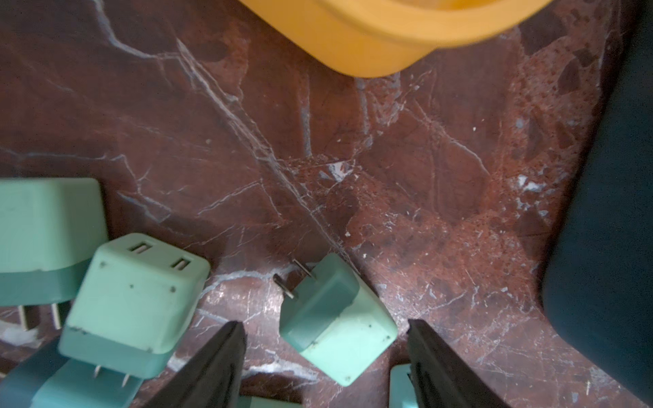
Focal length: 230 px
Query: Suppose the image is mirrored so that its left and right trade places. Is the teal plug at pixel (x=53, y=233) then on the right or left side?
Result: Right.
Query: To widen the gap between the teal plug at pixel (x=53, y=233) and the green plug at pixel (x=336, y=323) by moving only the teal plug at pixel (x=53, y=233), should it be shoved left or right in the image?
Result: Left.
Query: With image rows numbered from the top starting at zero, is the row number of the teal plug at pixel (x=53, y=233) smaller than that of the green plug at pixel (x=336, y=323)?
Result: Yes.
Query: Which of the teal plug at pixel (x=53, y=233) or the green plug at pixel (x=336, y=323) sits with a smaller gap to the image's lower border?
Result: The green plug.
